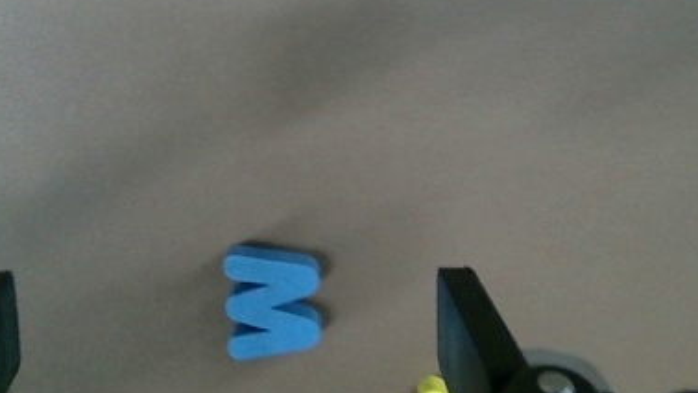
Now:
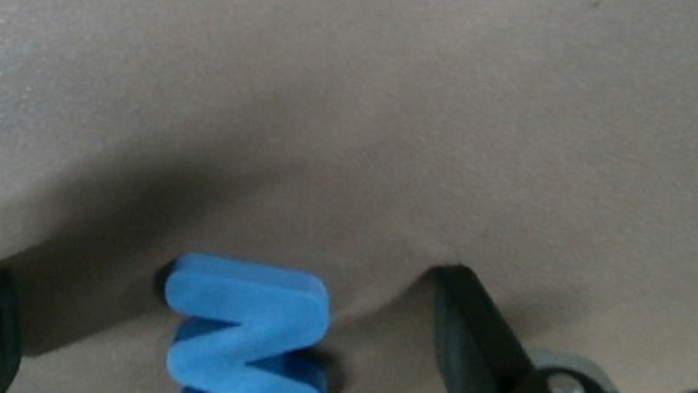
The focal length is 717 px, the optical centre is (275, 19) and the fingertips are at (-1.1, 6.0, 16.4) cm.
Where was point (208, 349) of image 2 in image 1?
[249, 300]
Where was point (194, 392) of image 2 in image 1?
[242, 325]
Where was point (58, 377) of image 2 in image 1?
[143, 307]
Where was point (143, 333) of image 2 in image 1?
[210, 288]
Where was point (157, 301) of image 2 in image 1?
[219, 271]
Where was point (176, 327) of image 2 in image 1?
[231, 287]
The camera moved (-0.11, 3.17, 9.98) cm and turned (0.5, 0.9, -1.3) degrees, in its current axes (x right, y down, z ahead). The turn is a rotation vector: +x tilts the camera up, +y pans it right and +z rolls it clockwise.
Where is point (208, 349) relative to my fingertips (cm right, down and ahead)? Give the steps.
In image 1: (249, 300)
Lens distortion: small
Corrected for the turn = (249, 300) rotated by (-0.5, -0.9, 1.3) degrees = (231, 307)
Disparity in y = 307 - 349 = -42 px
Pixels from centre = 307 - 19 = 288 px
Depth = (focal length * move down - pixels from centre * move ahead) / disparity = (717 * 3.17 - 288 * 9.98) / (-42) = (2272.89 - 2874.24) / (-42) = -601.35 / (-42) = 14.3 cm
Right of the camera = (x - centre x) * depth / focal length = (208 - 275) * 14.3 / 717 = -1.3 cm
Down from the camera = (y - centre y) * depth / focal length = (349 - 19) * 14.3 / 717 = 6.6 cm
Offset = (right, down, depth) - fingertips = (-1.3, 6.6, 14.3) - (-1.1, 6.0, 16.4) = (-0.2, 0.6, -2.1) cm
Would closing now pinch that exact spot? yes
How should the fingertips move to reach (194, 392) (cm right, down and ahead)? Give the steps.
In image 1: (242, 325)
Lens distortion: small
Corrected for the turn = (242, 325) rotated by (-0.5, -0.9, 1.3) degrees = (224, 332)
Disparity in y = 332 - 392 = -60 px
Pixels from centre = 332 - 19 = 313 px
Depth = (focal length * move down - pixels from centre * move ahead) / disparity = (717 * 3.17 - 313 * 9.98) / (-60) = (2272.89 - 3123.74) / (-60) = -850.85 / (-60) = 14.2 cm
Right of the camera = (x - centre x) * depth / focal length = (194 - 275) * 14.2 / 717 = -1.6 cm
Down from the camera = (y - centre y) * depth / focal length = (392 - 19) * 14.2 / 717 = 7.4 cm
Offset = (right, down, depth) - fingertips = (-1.6, 7.4, 14.2) - (-1.1, 6.0, 16.4) = (-0.5, 1.4, -2.2) cm
Would closing now pinch that exact spot? maybe
